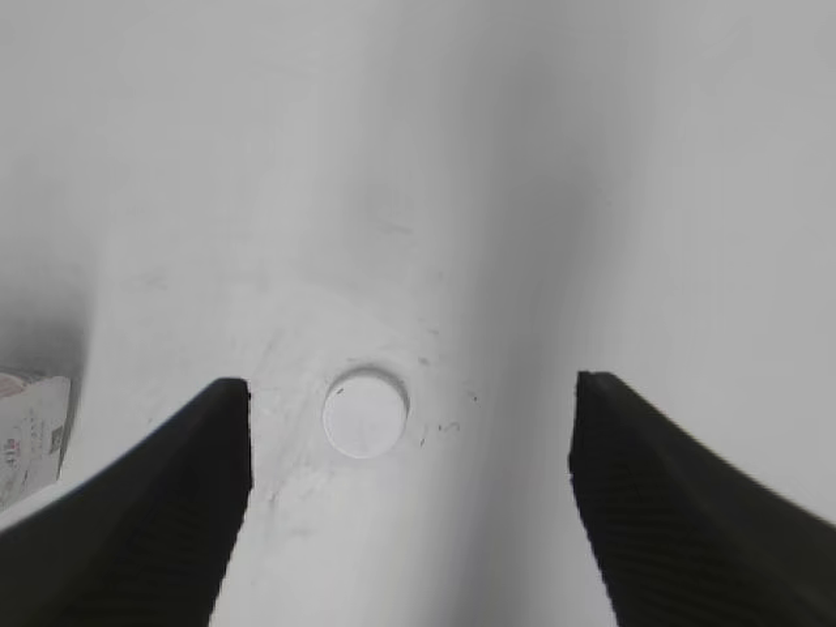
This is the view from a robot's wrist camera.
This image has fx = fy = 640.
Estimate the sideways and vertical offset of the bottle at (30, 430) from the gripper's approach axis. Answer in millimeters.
Move the gripper 156mm to the left and 89mm down.

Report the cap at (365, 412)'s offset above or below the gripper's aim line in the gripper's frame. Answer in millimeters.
In the tool frame, the vertical correction needed to align with the cap at (365, 412) is 105mm down.

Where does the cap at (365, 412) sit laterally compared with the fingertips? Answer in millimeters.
Something like 21mm to the left.

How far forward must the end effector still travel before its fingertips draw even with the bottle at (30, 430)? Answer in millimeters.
I'd say 123mm.

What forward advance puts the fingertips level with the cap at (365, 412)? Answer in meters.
0.153m ahead.

